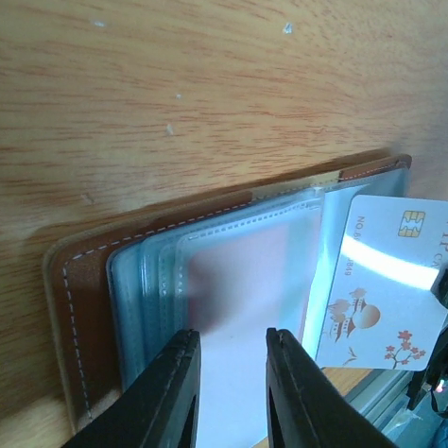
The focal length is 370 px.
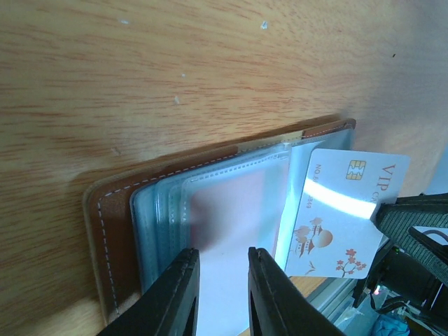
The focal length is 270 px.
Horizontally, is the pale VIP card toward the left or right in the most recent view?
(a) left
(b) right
(b)
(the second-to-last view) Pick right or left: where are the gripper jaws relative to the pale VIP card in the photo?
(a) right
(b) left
(b)
